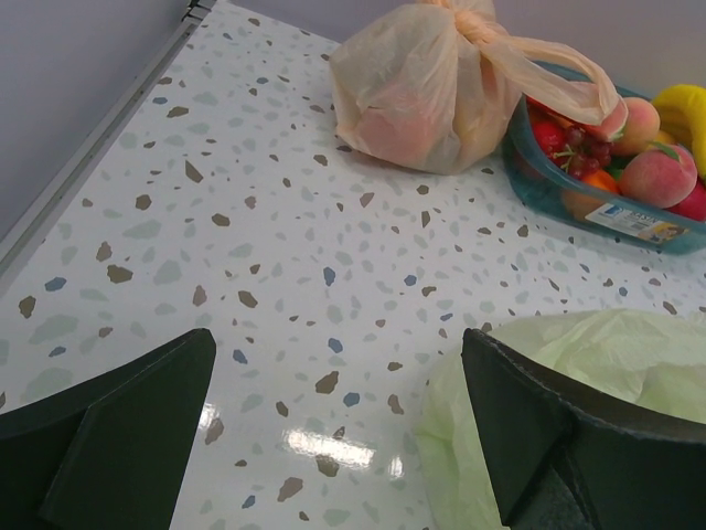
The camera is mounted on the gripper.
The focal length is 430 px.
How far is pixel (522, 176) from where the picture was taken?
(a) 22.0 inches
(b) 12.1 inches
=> (a)
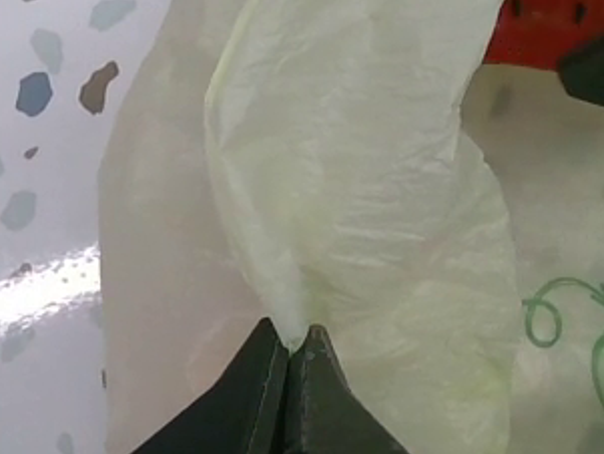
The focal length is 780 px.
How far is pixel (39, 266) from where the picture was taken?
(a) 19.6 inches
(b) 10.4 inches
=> (b)
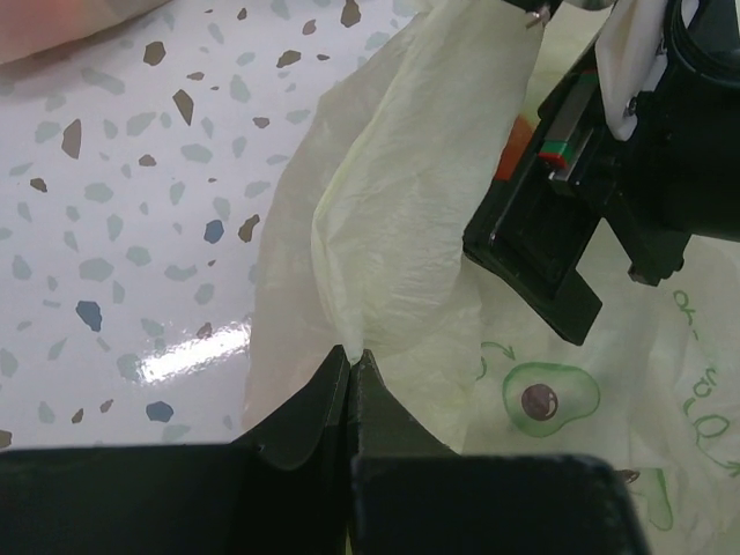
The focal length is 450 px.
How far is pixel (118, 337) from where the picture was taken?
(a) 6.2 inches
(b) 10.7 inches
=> (b)
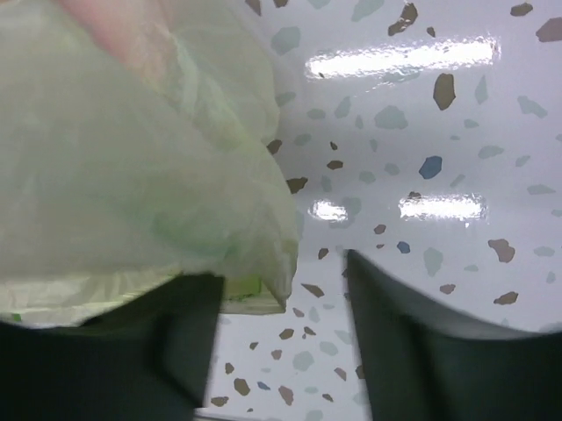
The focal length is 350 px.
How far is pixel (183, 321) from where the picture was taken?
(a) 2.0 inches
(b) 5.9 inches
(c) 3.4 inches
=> (c)
